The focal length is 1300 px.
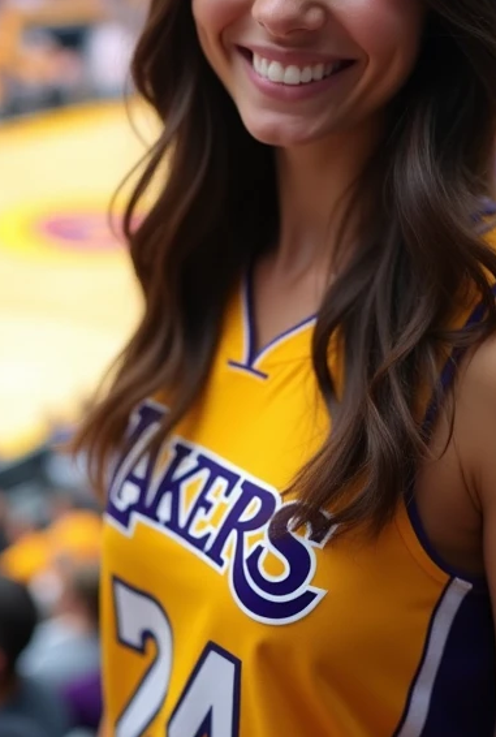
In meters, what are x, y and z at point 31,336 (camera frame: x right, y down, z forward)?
(-1.40, -0.21, 8.50)

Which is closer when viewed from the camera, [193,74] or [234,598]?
[234,598]

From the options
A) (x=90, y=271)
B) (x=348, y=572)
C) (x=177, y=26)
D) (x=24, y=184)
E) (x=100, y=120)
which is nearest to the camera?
(x=348, y=572)

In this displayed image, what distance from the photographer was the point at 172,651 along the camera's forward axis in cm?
124

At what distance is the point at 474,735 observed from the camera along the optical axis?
45.7 inches

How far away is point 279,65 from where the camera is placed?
1.13 m

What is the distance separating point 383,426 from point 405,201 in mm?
202

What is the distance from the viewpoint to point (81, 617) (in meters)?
3.46

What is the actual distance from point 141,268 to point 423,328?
0.48m

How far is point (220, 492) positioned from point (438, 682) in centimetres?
26

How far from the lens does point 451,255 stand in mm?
1068

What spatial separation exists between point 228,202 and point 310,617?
0.51 m

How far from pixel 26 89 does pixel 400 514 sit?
1347 centimetres

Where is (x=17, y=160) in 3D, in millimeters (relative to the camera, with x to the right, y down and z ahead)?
(-2241, -2018, 12584)

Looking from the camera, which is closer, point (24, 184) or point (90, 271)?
point (90, 271)

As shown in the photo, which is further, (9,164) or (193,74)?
(9,164)

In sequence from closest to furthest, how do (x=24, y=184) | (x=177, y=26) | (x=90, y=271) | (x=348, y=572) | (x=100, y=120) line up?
(x=348, y=572) < (x=177, y=26) < (x=90, y=271) < (x=24, y=184) < (x=100, y=120)

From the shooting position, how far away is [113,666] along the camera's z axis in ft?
4.48

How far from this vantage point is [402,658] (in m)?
1.08

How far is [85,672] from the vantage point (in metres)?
3.08

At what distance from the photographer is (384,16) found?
3.51ft

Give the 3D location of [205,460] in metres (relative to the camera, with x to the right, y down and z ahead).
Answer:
(-0.04, 0.09, 1.24)

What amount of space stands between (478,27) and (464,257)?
0.20m
